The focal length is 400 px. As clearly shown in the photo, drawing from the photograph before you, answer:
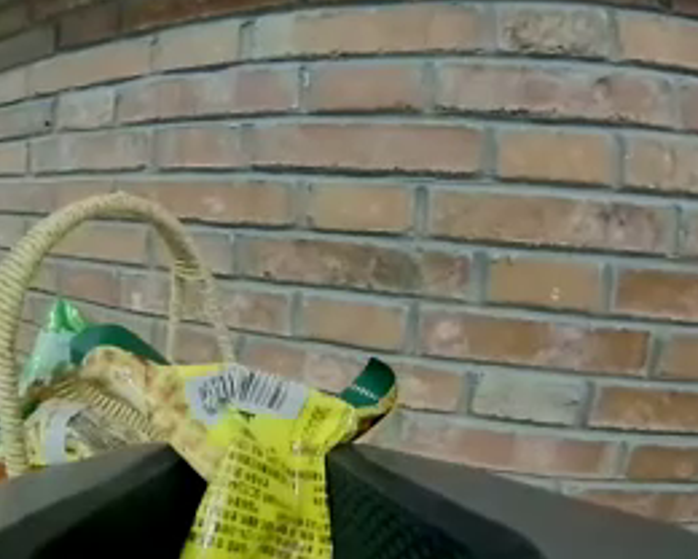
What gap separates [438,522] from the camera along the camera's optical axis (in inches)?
2.67

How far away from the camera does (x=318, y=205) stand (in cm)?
40.3

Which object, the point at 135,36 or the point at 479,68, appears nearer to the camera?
the point at 479,68

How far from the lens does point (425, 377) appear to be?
418 millimetres

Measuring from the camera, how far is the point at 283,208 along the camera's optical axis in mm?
409

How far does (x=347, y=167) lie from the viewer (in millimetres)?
392

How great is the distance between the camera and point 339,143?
0.387 m

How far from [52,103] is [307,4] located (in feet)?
1.243

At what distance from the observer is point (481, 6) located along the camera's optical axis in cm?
33.9

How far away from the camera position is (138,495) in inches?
2.84

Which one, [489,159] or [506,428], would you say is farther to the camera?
[506,428]

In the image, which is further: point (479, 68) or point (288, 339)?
point (288, 339)

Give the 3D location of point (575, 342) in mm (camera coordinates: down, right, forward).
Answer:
(62, 221, 386)

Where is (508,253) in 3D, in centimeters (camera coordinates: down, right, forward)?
(-2.2, 15.0, 38.2)

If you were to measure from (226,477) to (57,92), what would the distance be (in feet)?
1.936

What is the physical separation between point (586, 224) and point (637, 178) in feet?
0.215

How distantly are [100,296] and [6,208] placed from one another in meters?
0.239
